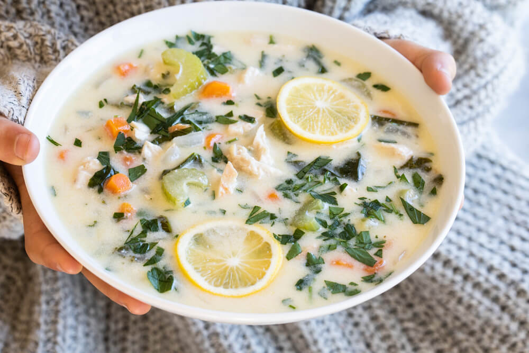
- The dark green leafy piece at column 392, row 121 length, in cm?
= 2.8
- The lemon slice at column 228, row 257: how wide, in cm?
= 5.1
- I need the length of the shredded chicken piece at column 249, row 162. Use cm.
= 3.1
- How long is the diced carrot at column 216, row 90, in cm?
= 1.8
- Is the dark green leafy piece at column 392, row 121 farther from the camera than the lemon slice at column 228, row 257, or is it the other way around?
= dark green leafy piece
